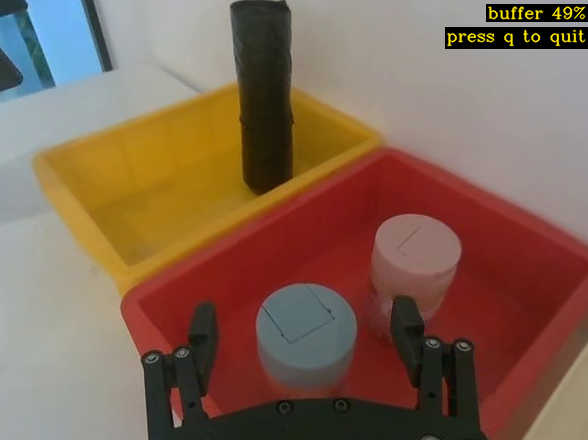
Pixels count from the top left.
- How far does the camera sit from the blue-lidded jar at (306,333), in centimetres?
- It's roughly 20cm from the lens.
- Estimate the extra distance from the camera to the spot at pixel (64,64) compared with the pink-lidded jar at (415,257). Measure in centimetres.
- The spot at pixel (64,64) is 101cm farther back.
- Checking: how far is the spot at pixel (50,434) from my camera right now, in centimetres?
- The camera is 24cm from the spot at pixel (50,434).
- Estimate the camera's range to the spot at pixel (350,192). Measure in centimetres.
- Depth: 32cm.
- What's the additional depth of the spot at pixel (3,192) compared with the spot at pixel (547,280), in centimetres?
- I'd say 13cm.
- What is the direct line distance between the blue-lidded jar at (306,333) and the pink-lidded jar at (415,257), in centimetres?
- I get 8cm.
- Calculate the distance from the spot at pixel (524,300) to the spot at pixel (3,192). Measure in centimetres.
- Close to 47cm.
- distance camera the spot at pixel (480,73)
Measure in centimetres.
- About 27cm from the camera.
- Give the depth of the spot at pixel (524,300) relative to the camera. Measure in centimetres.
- Roughly 29cm.
